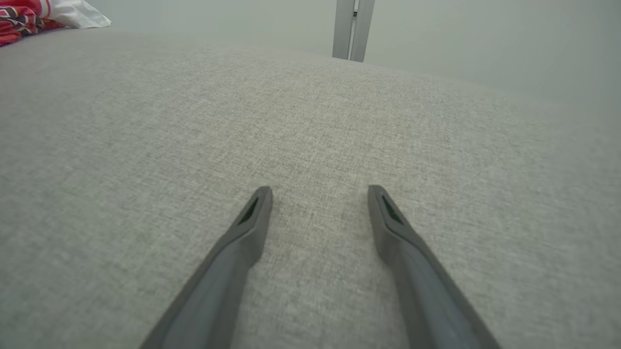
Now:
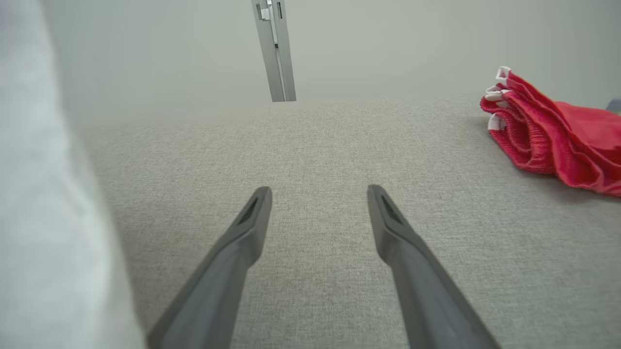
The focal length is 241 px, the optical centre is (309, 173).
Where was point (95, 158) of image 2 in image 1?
[48, 71]
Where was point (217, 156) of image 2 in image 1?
[212, 118]
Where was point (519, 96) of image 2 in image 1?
out of view
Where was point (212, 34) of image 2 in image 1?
out of view
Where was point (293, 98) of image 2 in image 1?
[359, 60]
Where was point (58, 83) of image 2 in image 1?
out of view
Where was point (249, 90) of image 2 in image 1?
[307, 36]
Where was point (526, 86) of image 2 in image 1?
out of view
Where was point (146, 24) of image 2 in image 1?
out of view
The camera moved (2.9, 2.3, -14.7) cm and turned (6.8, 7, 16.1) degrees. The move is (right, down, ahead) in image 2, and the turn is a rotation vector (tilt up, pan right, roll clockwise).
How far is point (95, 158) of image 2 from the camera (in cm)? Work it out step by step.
In image 1: (48, 71)
Lens distortion: too large to triangulate
Depth ≈ 31.8 cm
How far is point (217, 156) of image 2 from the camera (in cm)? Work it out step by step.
In image 1: (212, 118)
Lens distortion: small
Without the rotation = (212, 118) rotated by (-6.8, -7, -16.1) degrees = (170, 179)
Shift in x = 170 − 217 = -47 px
Pixels from centre = 170 − 309 = -139 px
Depth = (focal length × move right − pixels from centre × move ahead) / shift = (241 × 2.9 − (-139) × (-14.7)) / (-47) = (698.9 − 2043.3) / (-47) = -1344.4 / (-47) = 28.6 cm
